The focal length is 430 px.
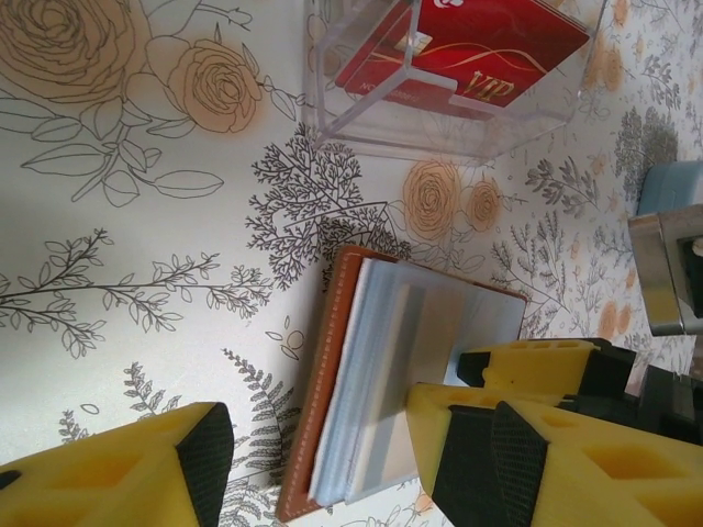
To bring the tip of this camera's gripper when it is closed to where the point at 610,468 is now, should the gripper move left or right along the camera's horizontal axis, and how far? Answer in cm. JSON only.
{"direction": "right", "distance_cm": 4.1}

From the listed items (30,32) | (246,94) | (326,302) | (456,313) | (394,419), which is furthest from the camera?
(456,313)

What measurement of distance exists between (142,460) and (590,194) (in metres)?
0.325

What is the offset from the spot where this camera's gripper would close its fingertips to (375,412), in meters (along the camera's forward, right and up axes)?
(0.080, 0.006, -0.026)

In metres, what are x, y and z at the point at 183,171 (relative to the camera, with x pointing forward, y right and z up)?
(0.127, -0.051, 0.028)

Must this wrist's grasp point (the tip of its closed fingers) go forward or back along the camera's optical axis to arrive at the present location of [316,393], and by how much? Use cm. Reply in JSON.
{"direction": "forward", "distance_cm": 6.0}

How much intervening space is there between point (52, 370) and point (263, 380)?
0.213 ft

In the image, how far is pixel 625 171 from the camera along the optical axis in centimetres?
34.4

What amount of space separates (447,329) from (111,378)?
13.9 cm

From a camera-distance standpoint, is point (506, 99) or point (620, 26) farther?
point (620, 26)

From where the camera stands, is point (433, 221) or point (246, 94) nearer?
point (246, 94)

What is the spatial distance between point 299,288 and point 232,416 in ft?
0.166

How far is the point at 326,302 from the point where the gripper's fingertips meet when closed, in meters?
0.069

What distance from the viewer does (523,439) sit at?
0.079 m

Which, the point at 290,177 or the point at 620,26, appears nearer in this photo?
the point at 290,177

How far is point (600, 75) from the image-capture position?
0.951 ft

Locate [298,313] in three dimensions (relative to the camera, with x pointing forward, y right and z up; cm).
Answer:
(16.1, -2.1, -1.8)

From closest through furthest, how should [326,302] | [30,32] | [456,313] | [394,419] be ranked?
[30,32]
[326,302]
[394,419]
[456,313]

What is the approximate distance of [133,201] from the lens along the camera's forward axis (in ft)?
0.391

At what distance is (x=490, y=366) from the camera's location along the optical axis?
0.213m

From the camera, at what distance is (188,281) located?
13.3 cm

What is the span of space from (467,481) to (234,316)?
0.096 m

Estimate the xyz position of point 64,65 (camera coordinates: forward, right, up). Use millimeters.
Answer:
(105, -72, 49)

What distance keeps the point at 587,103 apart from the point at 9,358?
32.7cm

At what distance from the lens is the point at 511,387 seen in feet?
0.681

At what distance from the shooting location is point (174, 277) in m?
0.130

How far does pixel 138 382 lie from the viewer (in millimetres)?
127
